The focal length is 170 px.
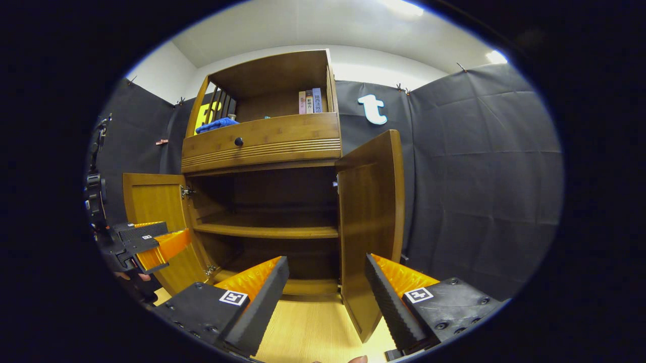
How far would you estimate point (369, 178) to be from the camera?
8.25 inches

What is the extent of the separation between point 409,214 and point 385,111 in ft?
2.877

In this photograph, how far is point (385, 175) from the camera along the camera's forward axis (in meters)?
0.164

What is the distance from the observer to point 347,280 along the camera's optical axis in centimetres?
36.2

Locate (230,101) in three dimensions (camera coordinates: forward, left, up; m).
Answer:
(0.686, 0.526, 0.541)

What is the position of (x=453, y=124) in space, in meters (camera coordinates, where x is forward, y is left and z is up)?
(0.695, -0.800, 0.429)

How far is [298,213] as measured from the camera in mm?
725

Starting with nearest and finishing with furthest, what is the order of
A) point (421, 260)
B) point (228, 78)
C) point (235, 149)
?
point (235, 149), point (228, 78), point (421, 260)

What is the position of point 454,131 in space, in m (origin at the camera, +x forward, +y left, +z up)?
(0.699, -0.797, 0.375)

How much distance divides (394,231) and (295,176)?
69.9cm

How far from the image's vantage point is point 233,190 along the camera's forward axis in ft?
2.585

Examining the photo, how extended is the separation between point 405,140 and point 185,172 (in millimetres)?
1282

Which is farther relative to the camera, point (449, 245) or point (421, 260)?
point (421, 260)

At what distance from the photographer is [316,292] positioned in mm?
459

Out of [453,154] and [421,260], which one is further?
[421,260]

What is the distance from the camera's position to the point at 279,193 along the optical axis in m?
0.802

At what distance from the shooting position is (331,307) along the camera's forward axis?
44.3 cm

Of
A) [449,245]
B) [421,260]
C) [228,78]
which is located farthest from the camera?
[421,260]

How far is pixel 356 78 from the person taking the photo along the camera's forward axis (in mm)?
1011

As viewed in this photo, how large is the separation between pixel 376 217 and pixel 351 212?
0.121 meters

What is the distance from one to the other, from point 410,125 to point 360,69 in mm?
697

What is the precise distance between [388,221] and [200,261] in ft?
2.182

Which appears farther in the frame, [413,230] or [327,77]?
[413,230]
